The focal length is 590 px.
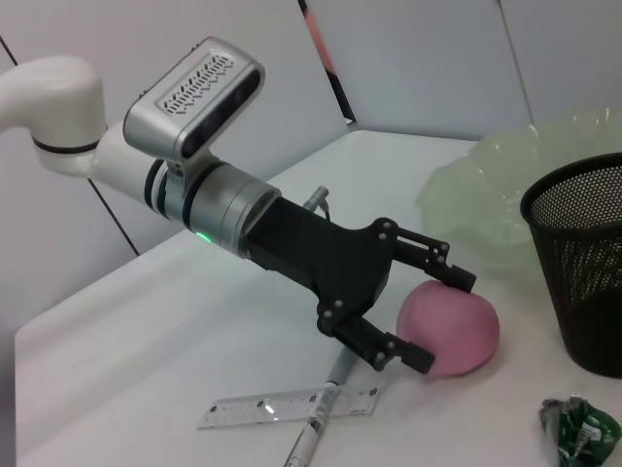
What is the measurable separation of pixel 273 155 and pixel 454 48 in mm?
369

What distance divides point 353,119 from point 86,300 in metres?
0.511

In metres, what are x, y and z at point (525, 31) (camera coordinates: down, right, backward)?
(-0.198, 0.202, -0.578)

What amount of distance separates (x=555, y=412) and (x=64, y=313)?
2.167 ft

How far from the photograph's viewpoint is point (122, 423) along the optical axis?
504 millimetres

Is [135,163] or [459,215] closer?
[135,163]

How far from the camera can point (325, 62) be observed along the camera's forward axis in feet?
3.166

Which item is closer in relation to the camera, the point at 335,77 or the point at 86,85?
the point at 86,85

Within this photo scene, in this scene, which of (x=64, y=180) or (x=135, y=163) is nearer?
(x=135, y=163)

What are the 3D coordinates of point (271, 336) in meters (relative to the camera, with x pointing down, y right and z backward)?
(0.091, -0.041, -0.529)

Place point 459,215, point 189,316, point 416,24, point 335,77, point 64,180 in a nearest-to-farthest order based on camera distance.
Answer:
point 459,215 < point 189,316 < point 416,24 < point 64,180 < point 335,77

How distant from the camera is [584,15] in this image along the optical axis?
0.512 metres

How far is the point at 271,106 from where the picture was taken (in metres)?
0.937

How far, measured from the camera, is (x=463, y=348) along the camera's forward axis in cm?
37.1

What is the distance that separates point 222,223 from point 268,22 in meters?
0.612

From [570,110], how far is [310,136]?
498 millimetres

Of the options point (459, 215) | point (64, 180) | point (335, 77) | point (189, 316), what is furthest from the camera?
point (335, 77)

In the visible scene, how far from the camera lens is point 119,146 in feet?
1.341

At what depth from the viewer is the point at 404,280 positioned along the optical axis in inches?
20.52

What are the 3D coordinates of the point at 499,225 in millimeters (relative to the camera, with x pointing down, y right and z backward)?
(-9, 162, -526)

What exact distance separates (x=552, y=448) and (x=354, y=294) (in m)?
0.134

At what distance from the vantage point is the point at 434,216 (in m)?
0.499

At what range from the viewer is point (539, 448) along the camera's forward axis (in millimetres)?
320
